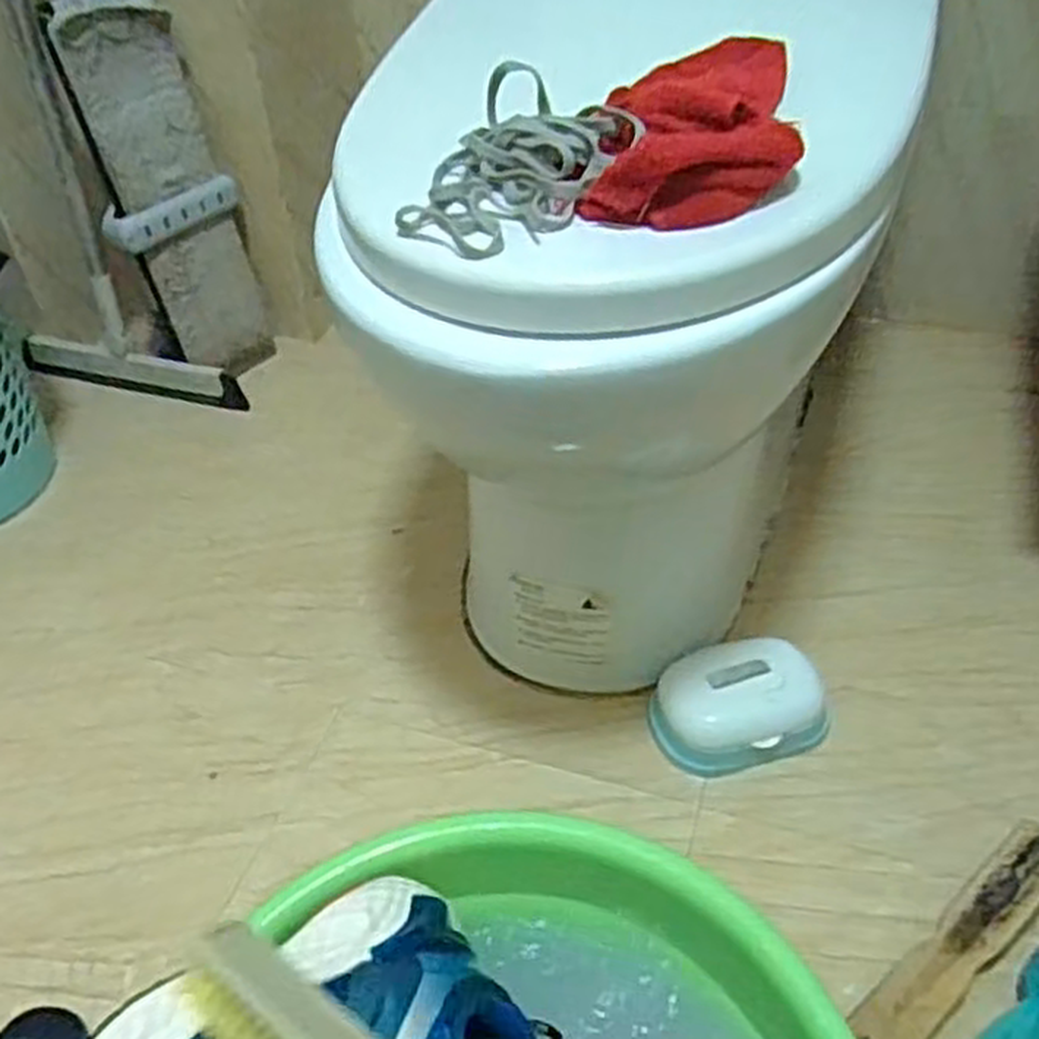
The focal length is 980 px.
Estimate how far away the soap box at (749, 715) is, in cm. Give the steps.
Opposite edges: (648, 707), (827, 707)
Real span ≈ 14.1 cm
Span in the image = 827 - 648 = 179 px
Depth = focal length * real span / span in the image = 980 * 14.1 / 179 = 77.2 cm
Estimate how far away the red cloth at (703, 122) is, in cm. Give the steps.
Opposite edges: (577, 213), (782, 43)
Real span ≈ 14.8 cm
Span in the image = sqrt((782 - 577)^2 + (213 - 43)^2) = 266 px
Depth = focal length * real span / span in the image = 980 * 14.8 / 266 = 54.5 cm
